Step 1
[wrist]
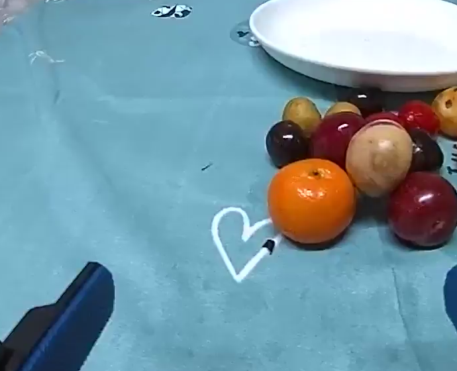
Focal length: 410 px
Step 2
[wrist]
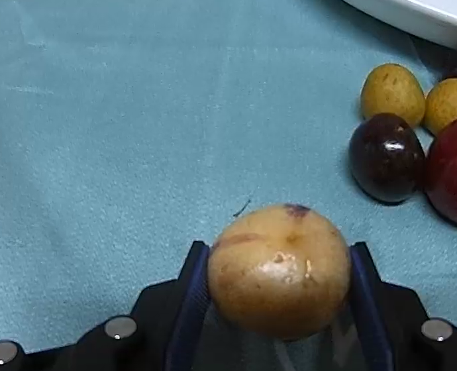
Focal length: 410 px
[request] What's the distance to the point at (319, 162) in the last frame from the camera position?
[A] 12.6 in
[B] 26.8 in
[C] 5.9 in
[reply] C
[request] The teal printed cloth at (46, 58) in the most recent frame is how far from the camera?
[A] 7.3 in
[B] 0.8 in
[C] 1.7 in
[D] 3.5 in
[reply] A
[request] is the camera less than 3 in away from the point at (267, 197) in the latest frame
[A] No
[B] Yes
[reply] A
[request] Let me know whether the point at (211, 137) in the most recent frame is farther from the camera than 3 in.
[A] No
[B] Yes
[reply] B
